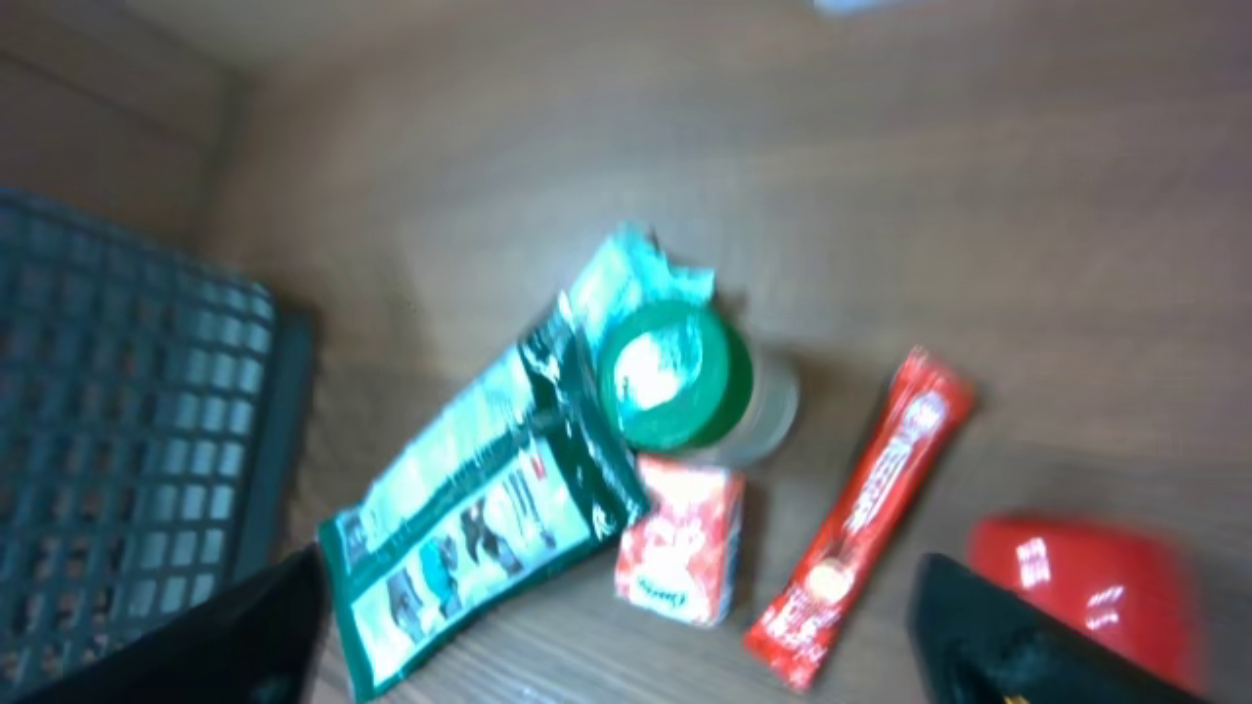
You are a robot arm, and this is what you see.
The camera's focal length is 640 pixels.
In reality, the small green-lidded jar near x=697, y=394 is 0.062 meters wide.
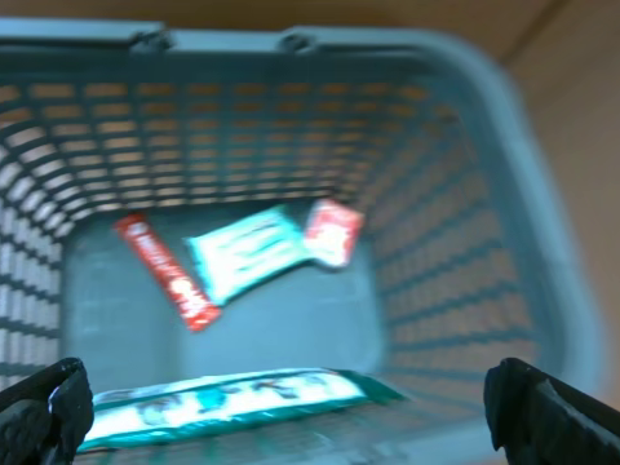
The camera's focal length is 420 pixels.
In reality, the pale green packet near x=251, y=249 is 0.075 meters wide.
